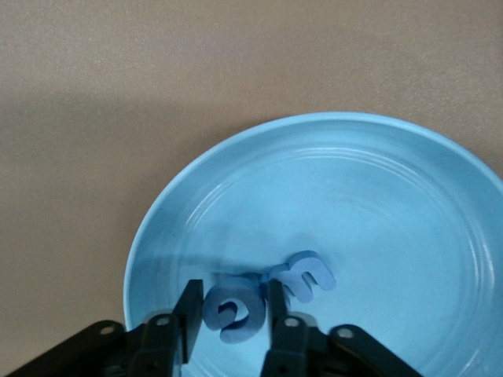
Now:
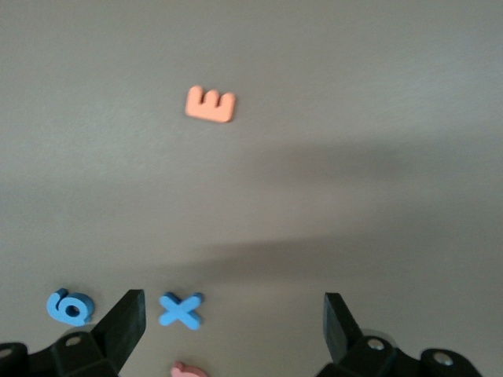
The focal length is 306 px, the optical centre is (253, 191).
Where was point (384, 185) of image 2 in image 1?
out of view
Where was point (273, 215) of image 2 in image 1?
out of view
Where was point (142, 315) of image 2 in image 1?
on the gripper
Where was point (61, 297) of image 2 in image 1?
out of view
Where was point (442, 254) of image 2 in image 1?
[10, 117]
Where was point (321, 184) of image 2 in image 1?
out of view
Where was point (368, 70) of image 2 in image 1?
out of view
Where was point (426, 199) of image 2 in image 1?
out of view
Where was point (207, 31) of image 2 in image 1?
out of view
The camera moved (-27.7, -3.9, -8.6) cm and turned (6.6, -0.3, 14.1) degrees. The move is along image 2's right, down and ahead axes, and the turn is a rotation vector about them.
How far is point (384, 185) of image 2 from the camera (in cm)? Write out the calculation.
In image 1: out of view, so can't triangulate
Depth ≈ 23.3 cm
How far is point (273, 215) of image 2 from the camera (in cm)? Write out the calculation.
In image 1: out of view, so can't triangulate
Depth ≈ 23.7 cm
